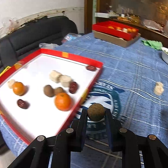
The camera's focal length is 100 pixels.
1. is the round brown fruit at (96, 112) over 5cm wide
No.
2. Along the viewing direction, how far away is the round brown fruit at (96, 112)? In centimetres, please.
11.0cm.
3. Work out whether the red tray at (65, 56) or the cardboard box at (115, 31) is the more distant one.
The cardboard box.
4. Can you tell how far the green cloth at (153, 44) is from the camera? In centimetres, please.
48.4cm.
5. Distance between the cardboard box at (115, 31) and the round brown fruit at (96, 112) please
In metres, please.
0.469m.
